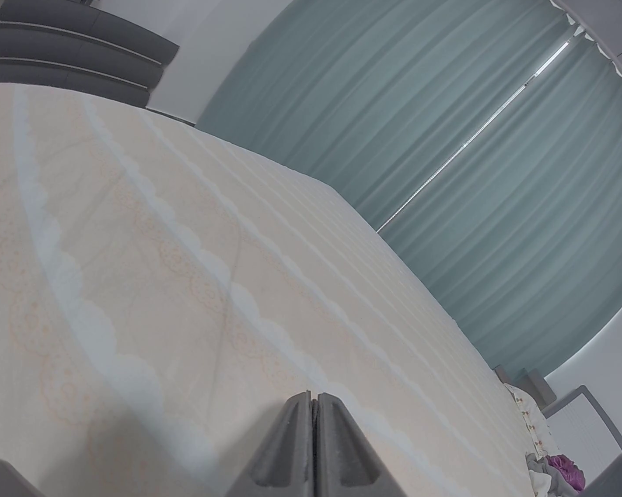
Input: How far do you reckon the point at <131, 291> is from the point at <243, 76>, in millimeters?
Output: 2054
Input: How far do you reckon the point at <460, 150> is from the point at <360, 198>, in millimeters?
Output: 666
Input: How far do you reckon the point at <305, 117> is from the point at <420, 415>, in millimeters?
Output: 1627
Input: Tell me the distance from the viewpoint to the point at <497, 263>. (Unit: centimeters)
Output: 113.8
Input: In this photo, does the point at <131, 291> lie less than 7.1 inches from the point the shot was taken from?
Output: yes
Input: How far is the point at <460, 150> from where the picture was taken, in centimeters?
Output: 113.2
